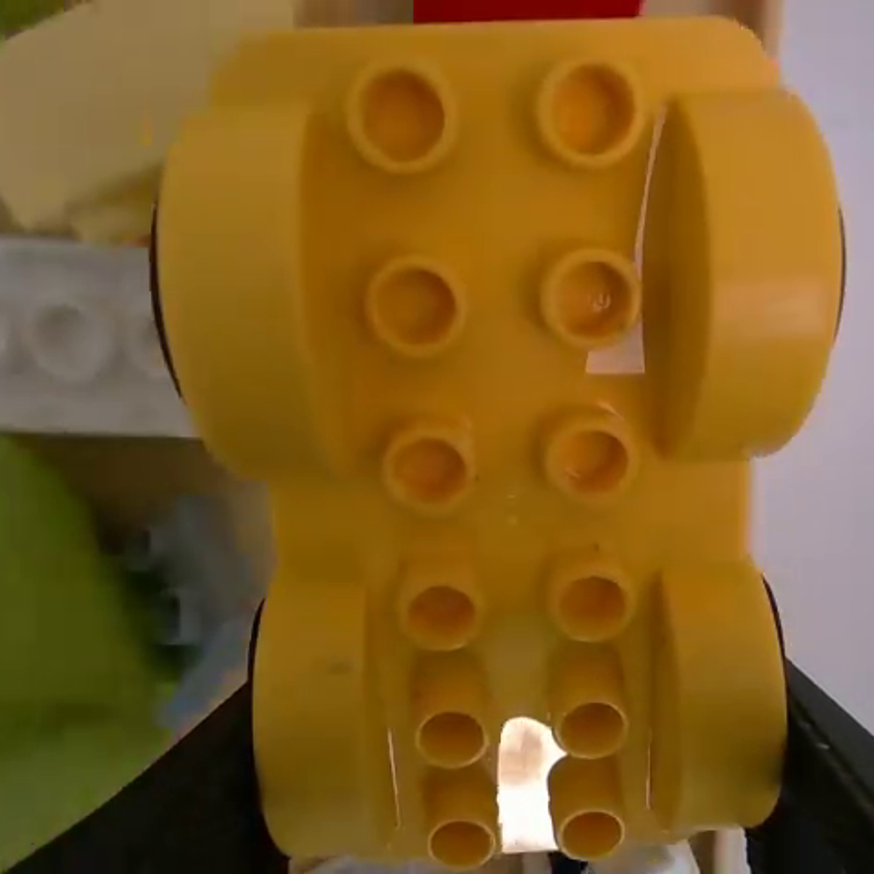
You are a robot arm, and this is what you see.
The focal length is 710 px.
> What planar nudge makes the fingers point straight at the green block at [10, 603]?
left: 72 millimetres, up: 9 millimetres
> Is the white beam at [55, 335] located on the left relative to the gripper in this image? Yes or no?
yes
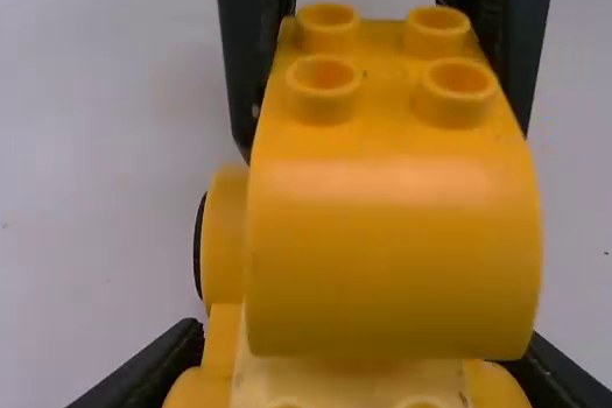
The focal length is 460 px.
> What planar nudge makes the fingers point straight at the curved yellow block at [394, 257]?
right: 5 millimetres, up: 42 millimetres
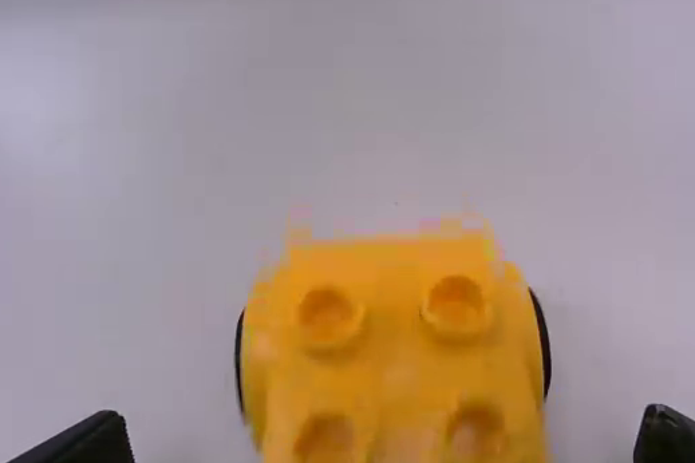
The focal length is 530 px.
> What planar nudge makes the fingers point straight at the studded car at [395, 387]?
right: 2 millimetres, up: 25 millimetres
